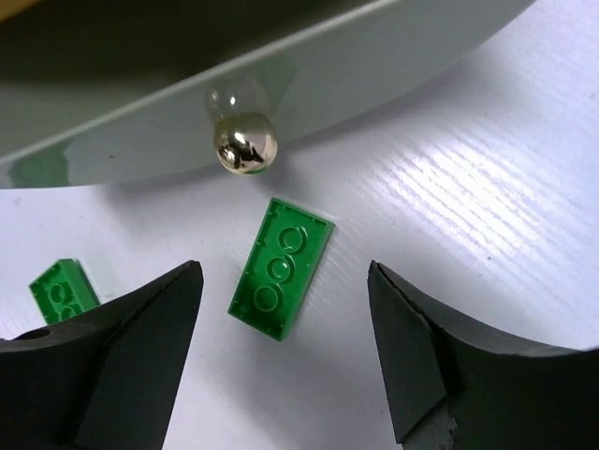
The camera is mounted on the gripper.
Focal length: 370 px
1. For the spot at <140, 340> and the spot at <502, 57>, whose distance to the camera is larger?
The spot at <502, 57>.
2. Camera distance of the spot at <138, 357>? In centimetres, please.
9.2 cm.
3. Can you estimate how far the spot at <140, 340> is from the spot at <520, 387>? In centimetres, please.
8.4 cm.
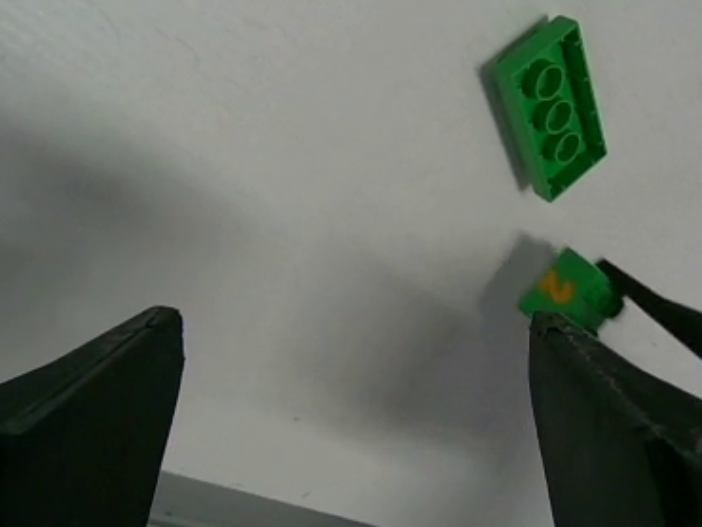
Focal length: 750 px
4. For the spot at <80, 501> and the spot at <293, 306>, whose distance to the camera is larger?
The spot at <293, 306>.
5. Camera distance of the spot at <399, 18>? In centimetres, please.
22.1 cm.
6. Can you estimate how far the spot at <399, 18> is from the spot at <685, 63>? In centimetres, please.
15.2 cm.
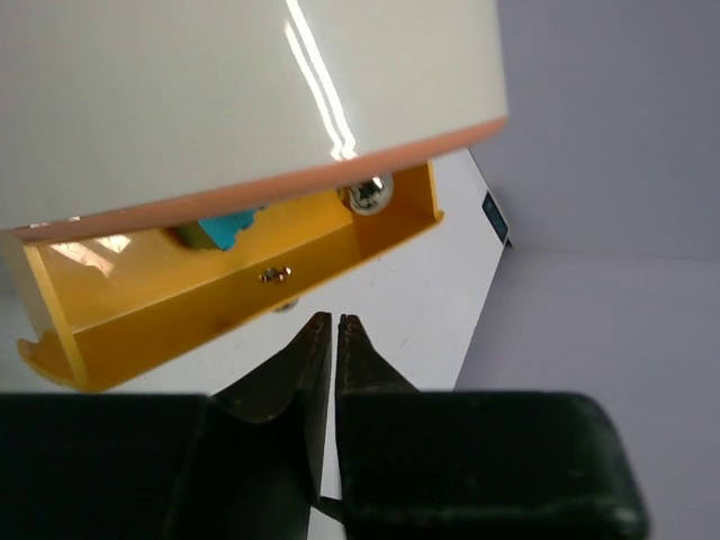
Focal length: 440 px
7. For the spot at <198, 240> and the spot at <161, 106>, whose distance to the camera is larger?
The spot at <198, 240>.
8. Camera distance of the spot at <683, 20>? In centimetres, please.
38.5 cm.
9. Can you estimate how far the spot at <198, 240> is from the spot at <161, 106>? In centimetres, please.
12.7 cm.
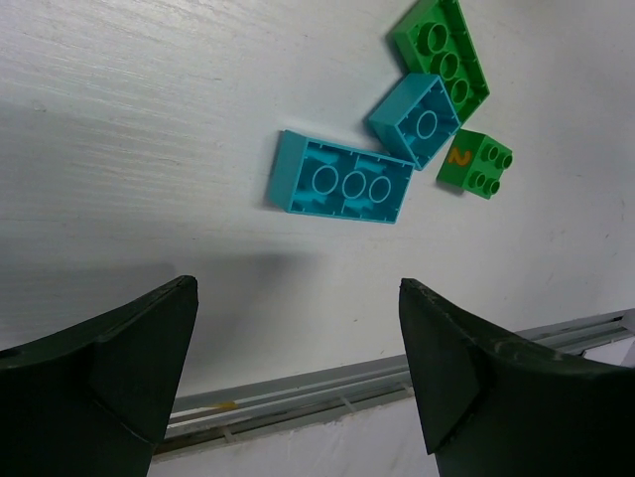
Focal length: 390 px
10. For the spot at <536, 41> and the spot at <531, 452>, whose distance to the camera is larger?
The spot at <536, 41>.
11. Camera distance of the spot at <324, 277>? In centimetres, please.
21.8 cm.
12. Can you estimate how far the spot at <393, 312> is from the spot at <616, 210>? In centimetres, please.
29.5 cm.
